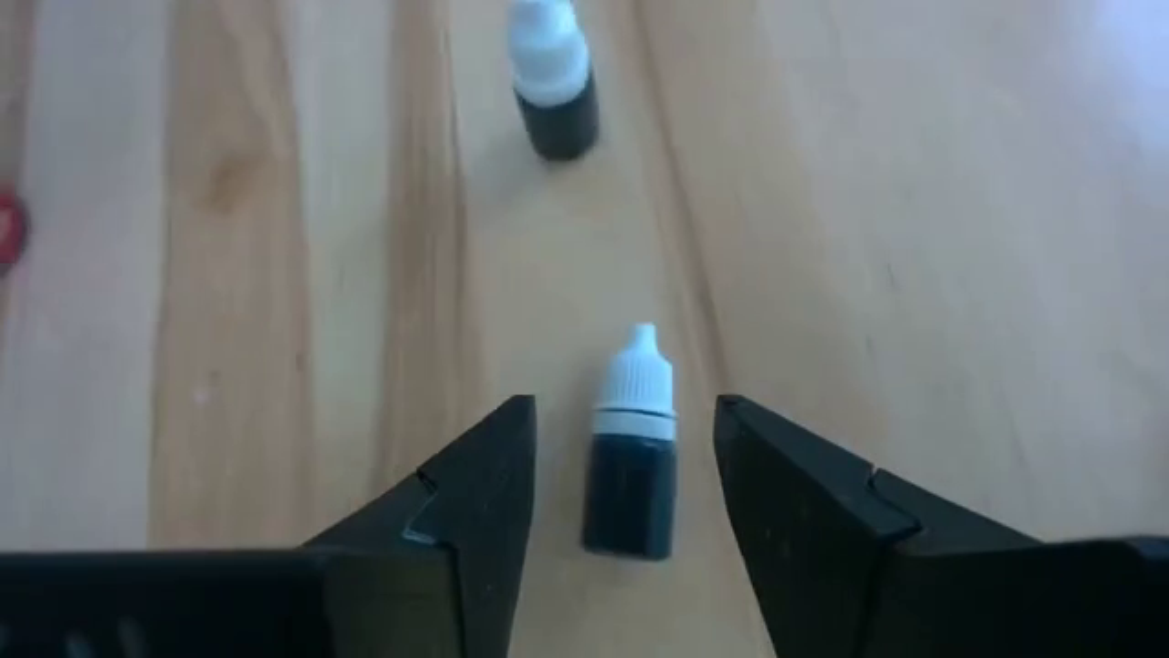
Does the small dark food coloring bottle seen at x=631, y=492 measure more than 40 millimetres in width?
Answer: no
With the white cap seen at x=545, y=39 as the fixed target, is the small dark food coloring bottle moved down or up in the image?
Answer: up
